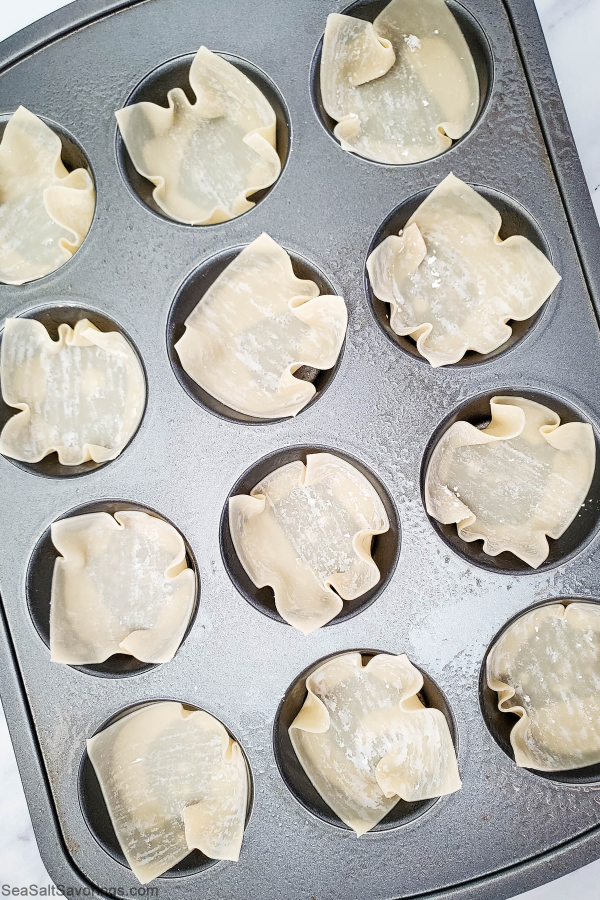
Query: Please work out how wide the wonton wrapper at [459, 275] is. I need it in inches.
Result: Around 2.6 inches across.
Query: What's the z-distance of the wonton wrapper at [459, 275] from the camera, in inches?
Result: Roughly 12.2 inches.
